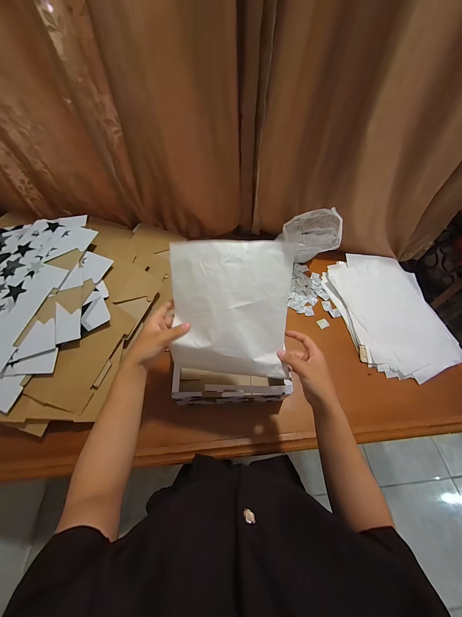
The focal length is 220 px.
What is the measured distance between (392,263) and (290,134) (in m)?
0.575

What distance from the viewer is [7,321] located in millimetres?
524

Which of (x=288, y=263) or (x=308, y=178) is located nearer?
(x=288, y=263)

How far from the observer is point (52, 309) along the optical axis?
0.548m

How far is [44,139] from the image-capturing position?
1.938 ft

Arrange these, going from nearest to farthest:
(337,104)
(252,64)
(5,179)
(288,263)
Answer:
(288,263) → (252,64) → (337,104) → (5,179)

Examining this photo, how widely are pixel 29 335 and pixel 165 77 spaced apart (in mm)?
653

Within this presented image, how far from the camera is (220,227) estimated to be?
884mm

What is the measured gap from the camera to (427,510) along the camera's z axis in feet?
3.296

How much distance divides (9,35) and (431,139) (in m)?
0.977

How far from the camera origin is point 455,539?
3.118ft

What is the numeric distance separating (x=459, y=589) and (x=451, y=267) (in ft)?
5.060

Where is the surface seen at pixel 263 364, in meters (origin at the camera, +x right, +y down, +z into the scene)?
(0.056, 0.096, 0.380)

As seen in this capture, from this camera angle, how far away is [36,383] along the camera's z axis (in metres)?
0.505

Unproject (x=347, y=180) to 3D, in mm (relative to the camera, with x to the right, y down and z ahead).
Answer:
(330, -363, 632)

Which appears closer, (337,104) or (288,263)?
(288,263)

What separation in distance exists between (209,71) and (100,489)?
30.70 inches

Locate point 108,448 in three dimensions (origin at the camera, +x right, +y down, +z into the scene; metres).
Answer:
(-0.175, 0.200, 0.318)

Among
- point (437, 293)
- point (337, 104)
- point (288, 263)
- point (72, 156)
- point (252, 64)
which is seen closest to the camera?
point (288, 263)

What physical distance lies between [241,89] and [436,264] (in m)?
1.677

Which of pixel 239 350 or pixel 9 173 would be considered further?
pixel 9 173

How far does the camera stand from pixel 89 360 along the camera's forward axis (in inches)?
20.98

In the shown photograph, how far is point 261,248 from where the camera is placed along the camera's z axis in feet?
1.176
